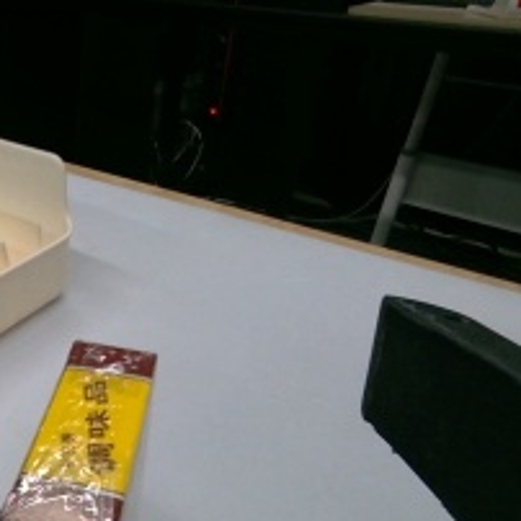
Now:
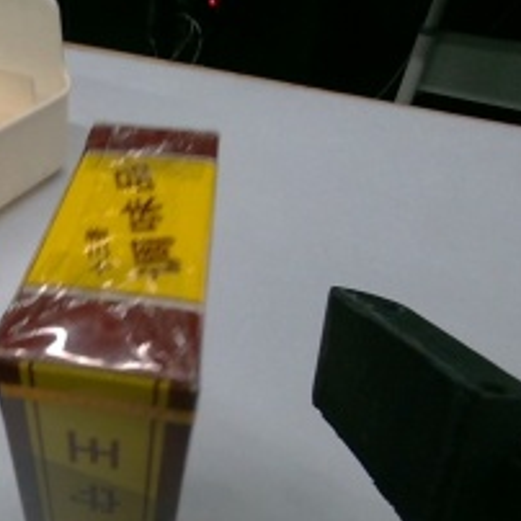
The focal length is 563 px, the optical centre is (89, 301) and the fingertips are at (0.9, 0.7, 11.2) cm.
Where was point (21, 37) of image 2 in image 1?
[32, 186]
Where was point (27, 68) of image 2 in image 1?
[35, 215]
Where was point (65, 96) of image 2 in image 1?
[67, 239]
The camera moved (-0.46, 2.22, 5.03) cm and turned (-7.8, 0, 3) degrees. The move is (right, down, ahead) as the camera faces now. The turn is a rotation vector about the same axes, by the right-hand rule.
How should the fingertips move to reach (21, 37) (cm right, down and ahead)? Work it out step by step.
In image 1: (32, 186)
Lens distortion: small
Corrected for the turn = (32, 186) rotated by (7.8, 0, -3) degrees = (22, 107)
Shift in y = 107 - 37 = 70 px
Pixels from centre = 107 - 301 = -194 px
Depth = (focal length * move down - pixels from centre * move ahead) / shift = (563 * 2.22 - (-194) * 5.03) / 70 = (1249.86 - (-975.82)) / 70 = 2225.68 / 70 = 31.8 cm
Right of the camera: about -3.8 cm
Down from the camera: about -15.1 cm
From the fingertips = (right, down, depth) - fingertips = (-3.8, -15.1, 31.8) - (0.9, 0.7, 11.2) = (-4.7, -15.8, 20.6) cm
Between the fingers? no
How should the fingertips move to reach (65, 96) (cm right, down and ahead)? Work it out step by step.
In image 1: (67, 239)
Lens distortion: small
Corrected for the turn = (67, 239) rotated by (7.8, 0, -3) degrees = (61, 161)
Shift in y = 161 - 96 = 65 px
Pixels from centre = 161 - 301 = -140 px
Depth = (focal length * move down - pixels from centre * move ahead) / shift = (563 * 2.22 - (-140) * 5.03) / 65 = (1249.86 - (-704.2)) / 65 = 1954.06 / 65 = 30.1 cm
Right of the camera = (x - centre x) * depth / focal length = (65 - 89) * 30.1 / 563 = -1.3 cm
Down from the camera = (y - centre y) * depth / focal length = (96 - 301) * 30.1 / 563 = -11.0 cm
From the fingertips = (right, down, depth) - fingertips = (-1.3, -11.0, 30.1) - (0.9, 0.7, 11.2) = (-2.2, -11.7, 18.9) cm
Between the fingers? no
